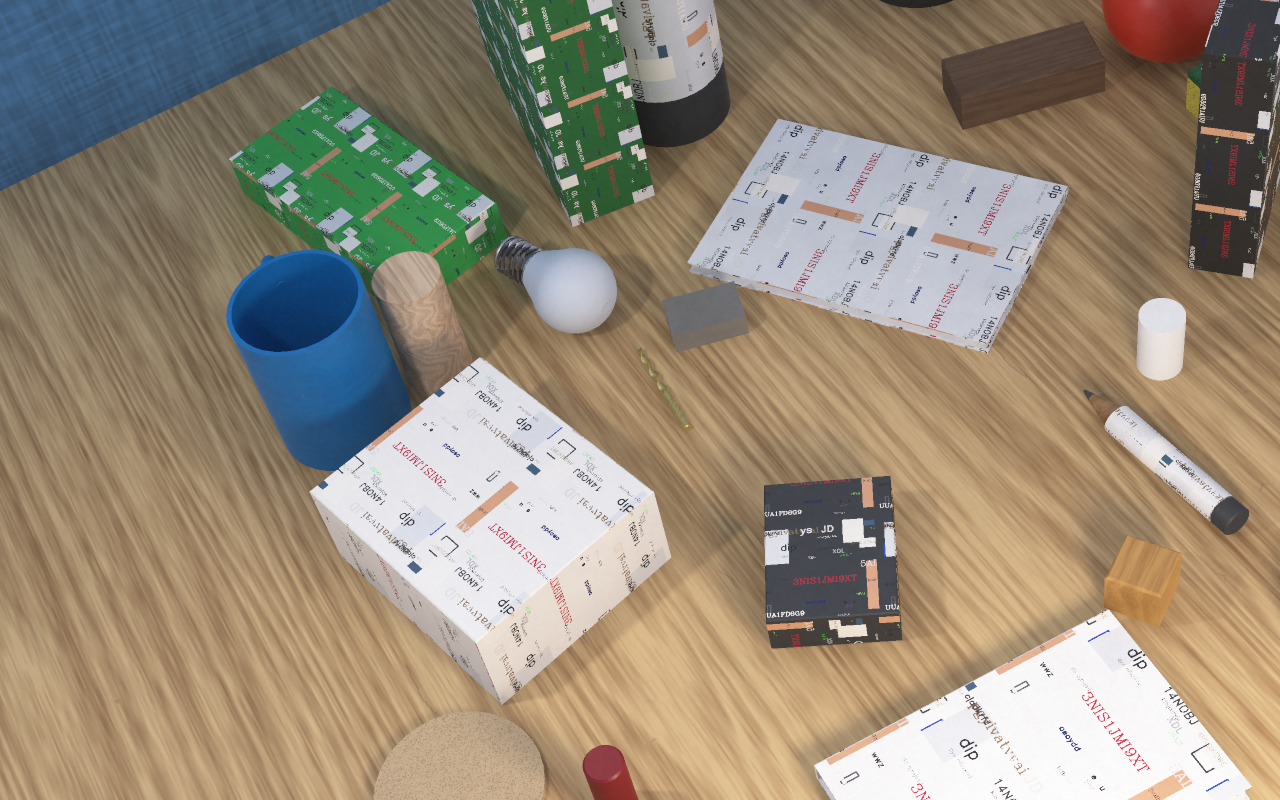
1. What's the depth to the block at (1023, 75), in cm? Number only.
126.8
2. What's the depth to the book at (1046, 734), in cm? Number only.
99.4
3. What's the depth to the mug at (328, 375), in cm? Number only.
113.0
